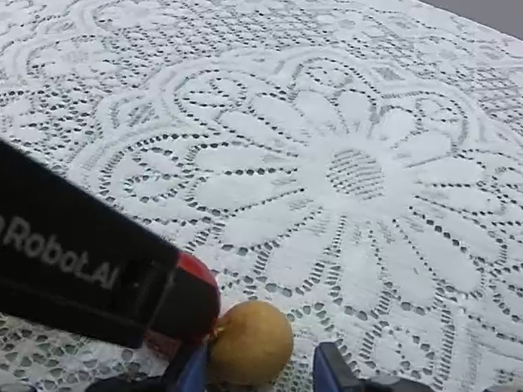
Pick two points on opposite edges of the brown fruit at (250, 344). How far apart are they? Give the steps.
Actual size ≈ 2.7 cm
Opposite edges: (247, 385), (255, 300)
Size in pixels = √((255 − 247)² + (385 − 300)²) = 85 px
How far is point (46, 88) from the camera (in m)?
0.270
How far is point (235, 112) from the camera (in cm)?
27.7
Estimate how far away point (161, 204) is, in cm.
22.4
